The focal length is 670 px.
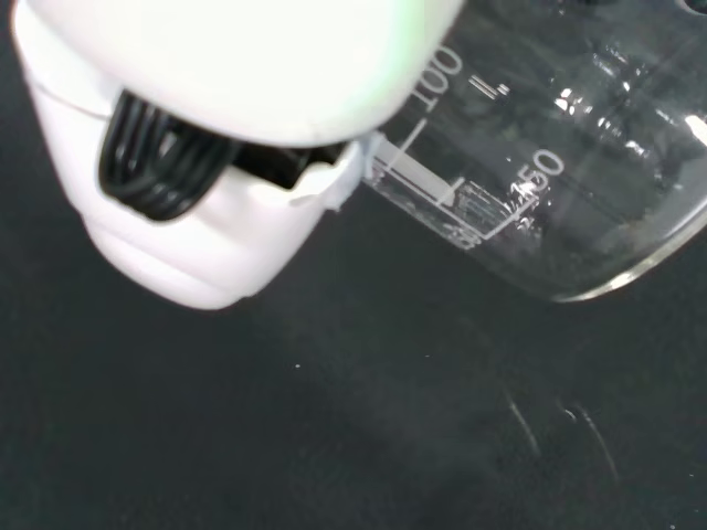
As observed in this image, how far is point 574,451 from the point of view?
27.5cm

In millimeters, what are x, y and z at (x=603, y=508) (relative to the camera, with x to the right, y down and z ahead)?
(99, 98, 273)

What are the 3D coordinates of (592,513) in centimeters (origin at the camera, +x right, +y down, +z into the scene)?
(9.4, 9.9, 27.1)

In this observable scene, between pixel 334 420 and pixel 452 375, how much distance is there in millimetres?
51

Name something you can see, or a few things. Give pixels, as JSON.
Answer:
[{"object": "tilted glass wall", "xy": [552, 166]}]

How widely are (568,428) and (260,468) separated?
127 millimetres

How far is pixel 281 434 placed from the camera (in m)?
0.236

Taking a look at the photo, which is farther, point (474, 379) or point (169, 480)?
point (474, 379)

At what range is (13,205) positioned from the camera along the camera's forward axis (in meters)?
0.222

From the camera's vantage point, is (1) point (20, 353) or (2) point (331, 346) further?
(2) point (331, 346)

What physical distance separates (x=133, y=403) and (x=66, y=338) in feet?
0.098

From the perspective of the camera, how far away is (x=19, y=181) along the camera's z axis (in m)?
0.224

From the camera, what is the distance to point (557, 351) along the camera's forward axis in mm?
282

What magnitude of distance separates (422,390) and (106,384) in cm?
11.3

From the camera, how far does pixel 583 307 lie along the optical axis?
29.1 cm

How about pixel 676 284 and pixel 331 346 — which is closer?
pixel 331 346

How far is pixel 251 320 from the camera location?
241 millimetres

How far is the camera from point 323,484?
0.237 meters
